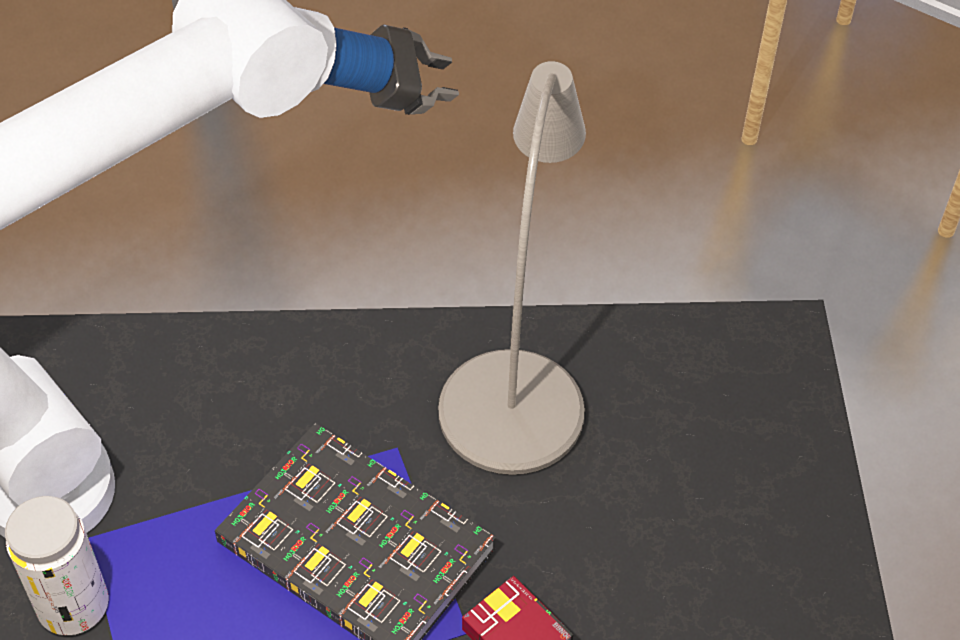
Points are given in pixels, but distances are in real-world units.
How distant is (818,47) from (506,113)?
61.5 cm

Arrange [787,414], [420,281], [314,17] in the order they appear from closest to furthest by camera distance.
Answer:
1. [314,17]
2. [787,414]
3. [420,281]

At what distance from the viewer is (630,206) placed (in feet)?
9.078

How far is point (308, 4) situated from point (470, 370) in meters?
1.545

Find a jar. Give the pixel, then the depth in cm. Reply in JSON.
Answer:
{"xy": [56, 565], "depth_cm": 142.8}

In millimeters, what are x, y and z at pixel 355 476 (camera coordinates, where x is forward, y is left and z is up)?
(1618, 126, -158)

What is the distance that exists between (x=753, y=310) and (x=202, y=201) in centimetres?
126.8

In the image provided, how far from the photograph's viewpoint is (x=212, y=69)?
1413 mm

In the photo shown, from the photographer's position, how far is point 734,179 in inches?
110.55

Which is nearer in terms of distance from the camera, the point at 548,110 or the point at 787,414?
the point at 548,110

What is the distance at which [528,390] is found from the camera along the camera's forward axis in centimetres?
169.2

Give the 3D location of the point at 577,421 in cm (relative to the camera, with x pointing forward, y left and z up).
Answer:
(166.9, -10.1, -10.6)

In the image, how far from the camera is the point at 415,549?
1.568 m

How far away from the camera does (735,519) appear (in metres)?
1.621

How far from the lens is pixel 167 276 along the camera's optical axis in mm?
2662

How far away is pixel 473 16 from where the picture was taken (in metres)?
3.054

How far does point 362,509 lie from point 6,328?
1.537ft

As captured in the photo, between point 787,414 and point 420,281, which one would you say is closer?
point 787,414
